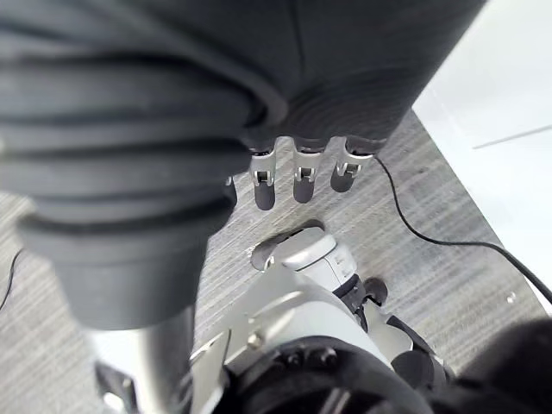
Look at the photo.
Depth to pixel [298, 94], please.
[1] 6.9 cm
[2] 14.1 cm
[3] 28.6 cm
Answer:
1
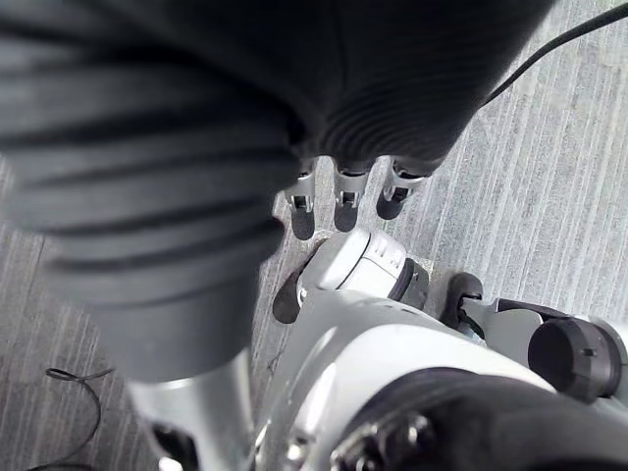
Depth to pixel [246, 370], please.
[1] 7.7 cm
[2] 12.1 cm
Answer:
1
